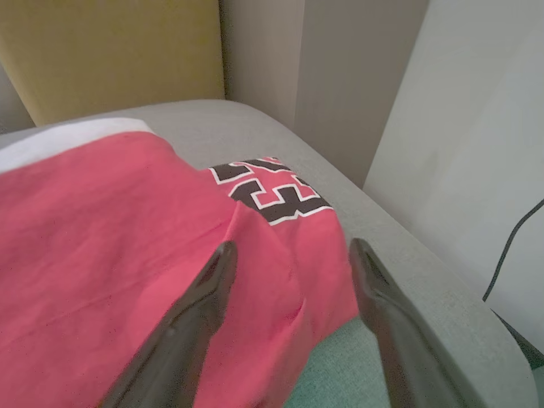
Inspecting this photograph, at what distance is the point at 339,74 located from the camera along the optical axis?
0.419 metres

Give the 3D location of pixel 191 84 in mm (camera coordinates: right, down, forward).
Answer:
(-134, -200, 490)

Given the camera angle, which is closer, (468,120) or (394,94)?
(468,120)

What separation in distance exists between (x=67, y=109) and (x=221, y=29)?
275mm

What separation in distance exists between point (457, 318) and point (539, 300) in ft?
1.114

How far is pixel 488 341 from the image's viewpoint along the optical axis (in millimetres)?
187

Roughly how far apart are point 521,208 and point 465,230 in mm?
89

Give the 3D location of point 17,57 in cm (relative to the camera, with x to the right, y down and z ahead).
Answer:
(-32.8, -18.9, 37.5)

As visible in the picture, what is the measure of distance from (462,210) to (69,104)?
2.064 ft

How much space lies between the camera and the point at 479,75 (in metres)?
0.388

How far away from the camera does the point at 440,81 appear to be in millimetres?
435

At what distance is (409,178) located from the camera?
513 mm

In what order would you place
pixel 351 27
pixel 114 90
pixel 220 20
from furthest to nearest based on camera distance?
1. pixel 220 20
2. pixel 114 90
3. pixel 351 27

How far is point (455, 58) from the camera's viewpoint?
16.17 inches

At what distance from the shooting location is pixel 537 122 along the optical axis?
0.343 meters

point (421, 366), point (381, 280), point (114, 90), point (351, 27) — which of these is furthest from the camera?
point (114, 90)

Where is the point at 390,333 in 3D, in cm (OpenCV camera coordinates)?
(3.0, 3.3, 6.6)

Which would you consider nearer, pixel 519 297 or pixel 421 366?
pixel 421 366

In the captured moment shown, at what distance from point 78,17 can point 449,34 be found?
506 mm

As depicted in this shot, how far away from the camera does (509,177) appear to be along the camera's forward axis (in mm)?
381

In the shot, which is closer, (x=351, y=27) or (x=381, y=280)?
(x=381, y=280)

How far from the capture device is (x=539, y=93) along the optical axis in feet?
1.099

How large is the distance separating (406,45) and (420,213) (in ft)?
0.944
